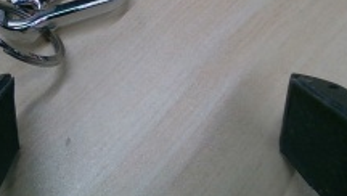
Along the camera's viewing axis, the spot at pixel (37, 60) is 3.9 inches out.
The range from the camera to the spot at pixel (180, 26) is 4.8 inches.
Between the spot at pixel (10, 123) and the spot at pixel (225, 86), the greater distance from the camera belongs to the spot at pixel (225, 86).
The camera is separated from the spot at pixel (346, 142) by 3.0 inches.
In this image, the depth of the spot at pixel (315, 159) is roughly 3.4 inches.
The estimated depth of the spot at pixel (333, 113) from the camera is 3.1 inches.
